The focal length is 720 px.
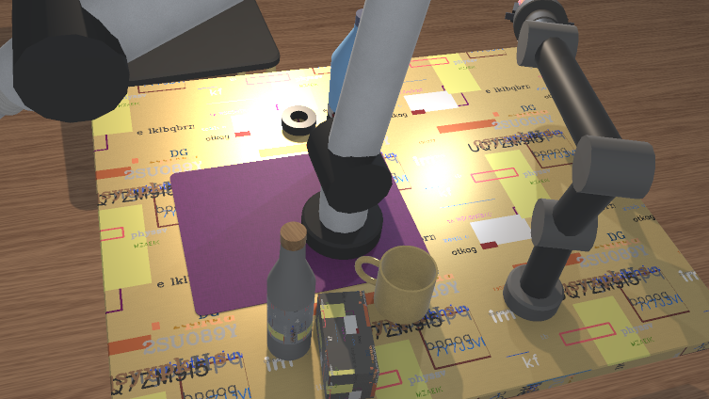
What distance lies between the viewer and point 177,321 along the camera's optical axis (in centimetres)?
99.7

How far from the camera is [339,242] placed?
1.07 meters

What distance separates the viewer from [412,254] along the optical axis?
3.389 feet

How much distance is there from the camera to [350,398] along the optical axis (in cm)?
93.5

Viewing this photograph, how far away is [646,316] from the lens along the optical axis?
3.518 ft

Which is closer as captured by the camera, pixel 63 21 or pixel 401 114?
pixel 63 21

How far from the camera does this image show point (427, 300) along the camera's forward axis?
1007 millimetres

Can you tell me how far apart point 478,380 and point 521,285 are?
157mm

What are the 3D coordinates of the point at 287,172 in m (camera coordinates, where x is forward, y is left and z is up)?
(1.212, 0.112, 0.045)

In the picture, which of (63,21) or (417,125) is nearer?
(63,21)

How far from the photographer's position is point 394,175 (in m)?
1.23

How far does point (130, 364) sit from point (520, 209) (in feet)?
2.15

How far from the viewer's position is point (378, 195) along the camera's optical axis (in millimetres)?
1020

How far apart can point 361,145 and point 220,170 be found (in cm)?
33.5

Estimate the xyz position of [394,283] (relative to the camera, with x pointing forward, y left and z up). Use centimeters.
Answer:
(106.7, -6.0, -12.5)

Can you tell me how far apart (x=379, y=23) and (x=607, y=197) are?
1.076 ft

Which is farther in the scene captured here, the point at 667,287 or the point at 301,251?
the point at 667,287
